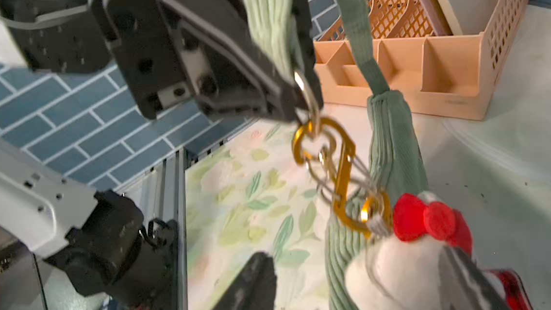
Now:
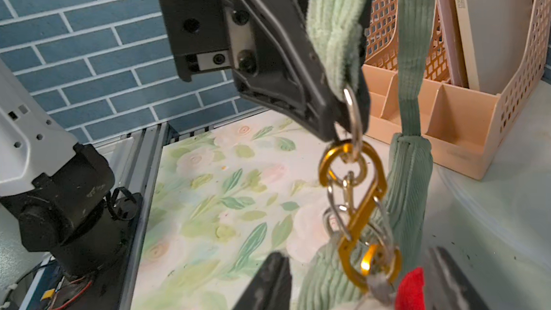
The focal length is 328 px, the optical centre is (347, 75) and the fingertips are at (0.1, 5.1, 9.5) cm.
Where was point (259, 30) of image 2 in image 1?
[211, 50]
